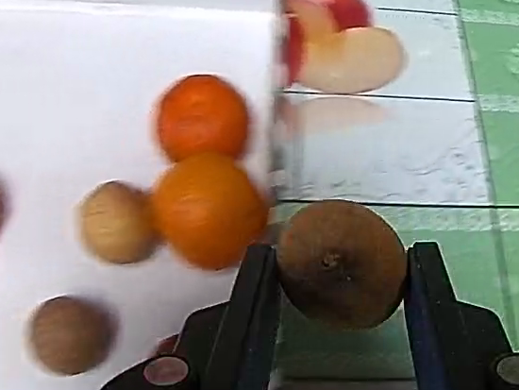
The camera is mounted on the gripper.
> How wide is the round brown fruit seen at (339, 255) where the fingers would close on it?
Around 2.5 centimeters
> Depth of the white tray seen at (25, 55) from the viewer?
Around 20.8 centimeters
